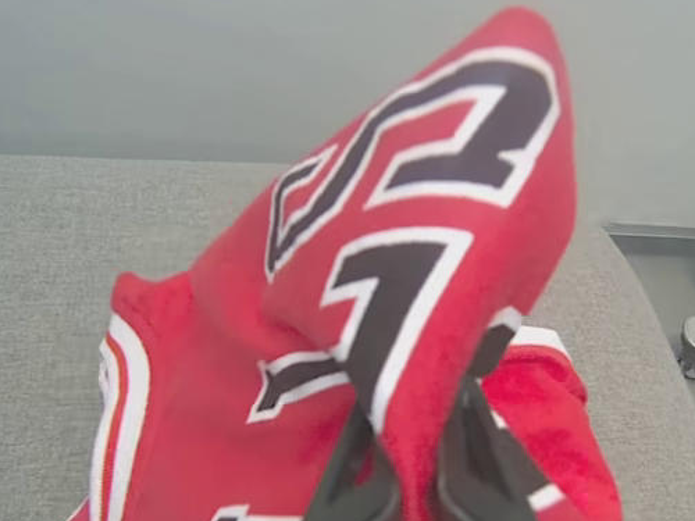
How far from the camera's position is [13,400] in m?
0.26

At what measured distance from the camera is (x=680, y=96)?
0.64m

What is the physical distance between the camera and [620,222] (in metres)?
0.79

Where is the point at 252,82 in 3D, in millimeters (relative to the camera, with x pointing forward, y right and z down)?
(605, -81, -152)

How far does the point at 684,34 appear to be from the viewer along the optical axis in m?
0.58

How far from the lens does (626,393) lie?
11.69 inches

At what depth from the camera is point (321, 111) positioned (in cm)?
63.3

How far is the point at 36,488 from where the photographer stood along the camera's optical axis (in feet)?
0.78

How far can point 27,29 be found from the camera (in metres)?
0.56

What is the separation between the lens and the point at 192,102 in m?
0.62
